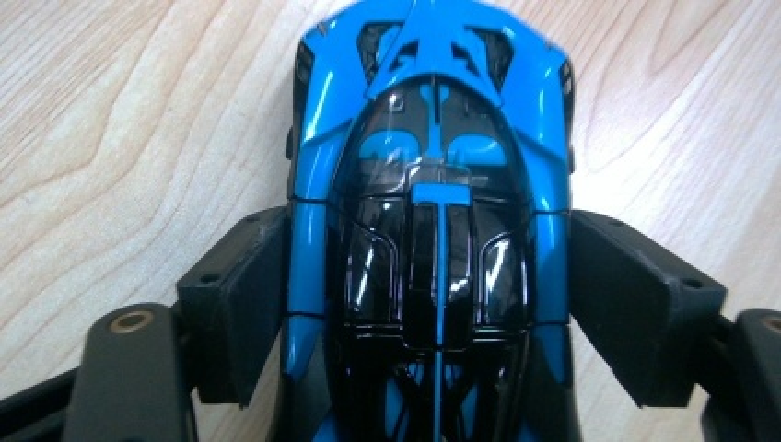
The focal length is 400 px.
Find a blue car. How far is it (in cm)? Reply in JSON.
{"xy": [430, 151], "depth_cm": 8.1}
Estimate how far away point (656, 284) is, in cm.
6.3
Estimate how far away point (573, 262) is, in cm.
8.4
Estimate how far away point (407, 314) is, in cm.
7.3
